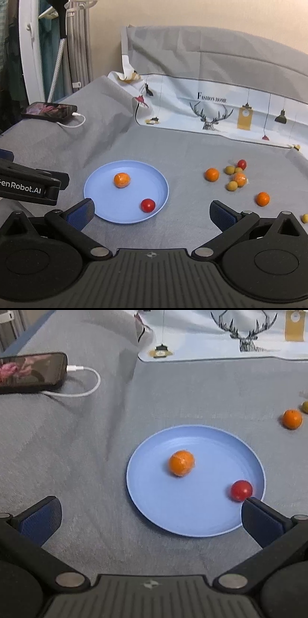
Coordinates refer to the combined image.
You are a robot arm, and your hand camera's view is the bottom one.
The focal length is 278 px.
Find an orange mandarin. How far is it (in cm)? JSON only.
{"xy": [181, 463], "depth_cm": 39.0}
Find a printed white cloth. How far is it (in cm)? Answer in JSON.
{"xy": [291, 325], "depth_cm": 67.6}
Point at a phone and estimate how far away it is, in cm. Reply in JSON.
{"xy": [10, 374], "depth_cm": 32.2}
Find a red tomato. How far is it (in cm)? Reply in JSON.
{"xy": [240, 490], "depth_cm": 36.1}
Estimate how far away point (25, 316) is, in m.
0.95
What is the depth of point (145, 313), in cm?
68.1
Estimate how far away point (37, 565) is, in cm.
6.4
